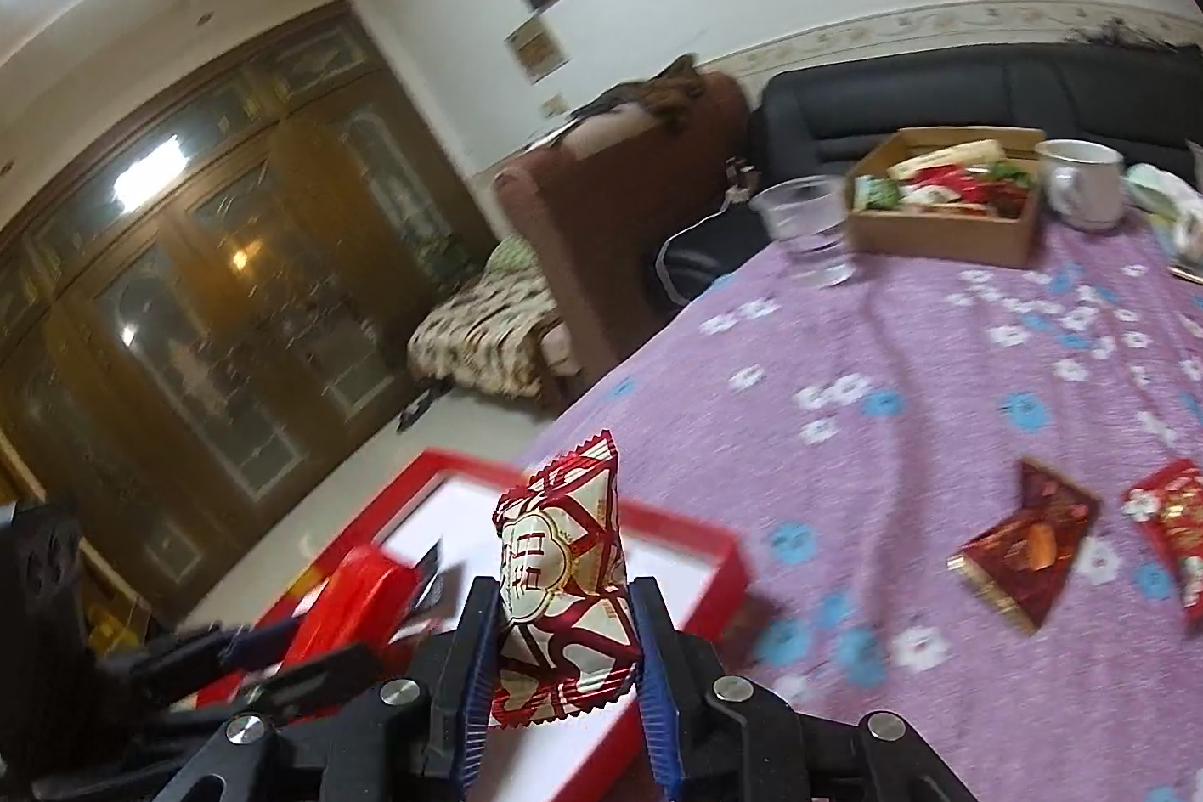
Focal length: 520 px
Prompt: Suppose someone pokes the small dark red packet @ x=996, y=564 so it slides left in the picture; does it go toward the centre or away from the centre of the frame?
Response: toward the centre

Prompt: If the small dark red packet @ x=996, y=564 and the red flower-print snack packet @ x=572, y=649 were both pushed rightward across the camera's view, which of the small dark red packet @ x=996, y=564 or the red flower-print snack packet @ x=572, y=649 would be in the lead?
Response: the small dark red packet

